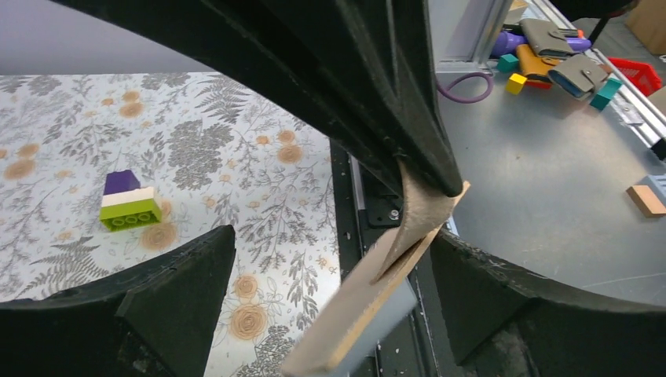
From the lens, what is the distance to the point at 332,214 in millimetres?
470

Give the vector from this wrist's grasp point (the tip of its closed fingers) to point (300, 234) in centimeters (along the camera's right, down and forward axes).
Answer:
(-4.3, 3.7, 30.0)

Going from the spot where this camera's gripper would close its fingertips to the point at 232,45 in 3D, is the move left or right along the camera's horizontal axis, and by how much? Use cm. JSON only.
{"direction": "left", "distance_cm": 2.4}

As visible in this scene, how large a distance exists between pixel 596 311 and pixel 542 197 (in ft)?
1.682

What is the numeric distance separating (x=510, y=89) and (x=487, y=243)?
36.4cm

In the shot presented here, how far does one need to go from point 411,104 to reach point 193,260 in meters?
0.083

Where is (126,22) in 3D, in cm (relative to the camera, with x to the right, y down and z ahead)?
(-4.9, -4.0, 7.9)

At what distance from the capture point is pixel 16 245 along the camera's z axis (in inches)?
16.82

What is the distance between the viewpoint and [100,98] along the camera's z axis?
1.995 feet

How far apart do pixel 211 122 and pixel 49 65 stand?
15.23 inches

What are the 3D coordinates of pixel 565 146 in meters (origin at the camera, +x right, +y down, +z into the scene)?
(0.389, -0.077, 0.563)

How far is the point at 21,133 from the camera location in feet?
1.801

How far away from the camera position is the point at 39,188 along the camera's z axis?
0.483m

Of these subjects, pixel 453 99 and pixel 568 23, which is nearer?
pixel 453 99

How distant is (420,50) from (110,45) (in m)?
0.734

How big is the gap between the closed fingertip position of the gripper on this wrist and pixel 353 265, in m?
0.288

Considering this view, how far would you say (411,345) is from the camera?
0.367 m

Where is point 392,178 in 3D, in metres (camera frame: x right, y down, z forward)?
(0.018, -0.004, 0.107)

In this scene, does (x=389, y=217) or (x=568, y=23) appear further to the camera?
(x=568, y=23)

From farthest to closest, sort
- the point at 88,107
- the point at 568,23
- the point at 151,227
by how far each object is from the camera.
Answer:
1. the point at 568,23
2. the point at 88,107
3. the point at 151,227

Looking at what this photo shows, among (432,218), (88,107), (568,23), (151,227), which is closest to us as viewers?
(432,218)

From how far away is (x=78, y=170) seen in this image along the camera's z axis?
50.4 centimetres

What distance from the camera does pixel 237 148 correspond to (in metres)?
0.540

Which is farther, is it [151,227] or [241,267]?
[151,227]

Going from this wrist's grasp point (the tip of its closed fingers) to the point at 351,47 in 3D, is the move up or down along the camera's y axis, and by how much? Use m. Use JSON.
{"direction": "up", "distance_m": 0.054}

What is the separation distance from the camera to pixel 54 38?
2.045ft

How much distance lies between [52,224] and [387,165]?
1.726 ft
